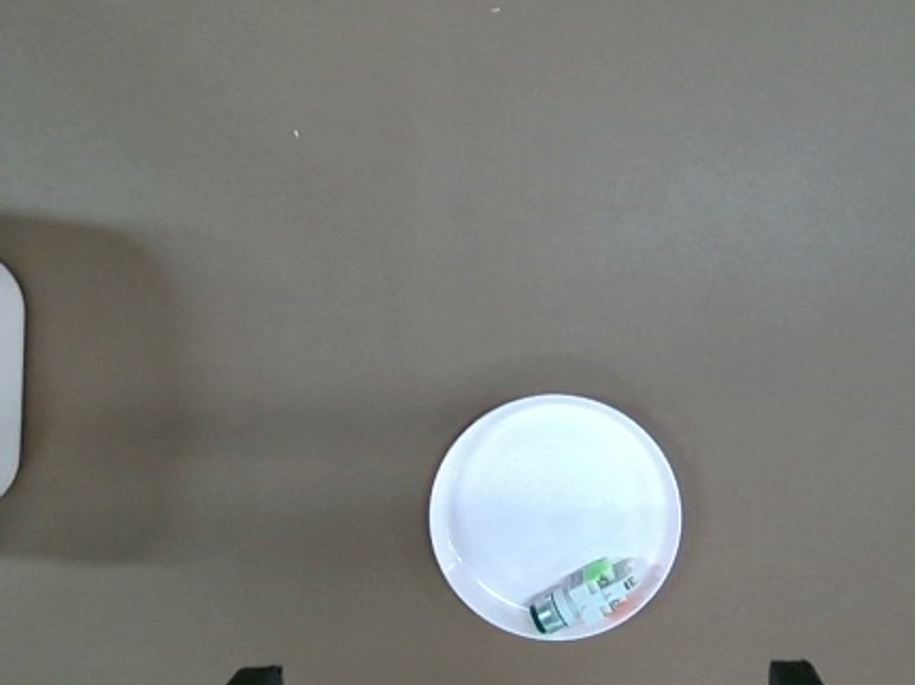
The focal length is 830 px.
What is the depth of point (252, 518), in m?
0.620
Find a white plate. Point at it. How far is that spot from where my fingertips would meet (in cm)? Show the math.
Where the fingertips would meet: at (527, 679), depth ≈ 16.4 cm
White plate: at (556, 483), depth ≈ 61.4 cm
Forward = object depth - fingertip depth = 61.4 - 16.4 = 45.0 cm
Right of the fingertips ≈ -0.8 cm
Down from the fingertips ≈ 1.8 cm
Straight-line distance = √(forward² + right² + down²) = √(45.0² + (-0.8)² + 1.8²) = 45.0 cm
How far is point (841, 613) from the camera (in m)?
0.626
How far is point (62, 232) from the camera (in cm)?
59.7
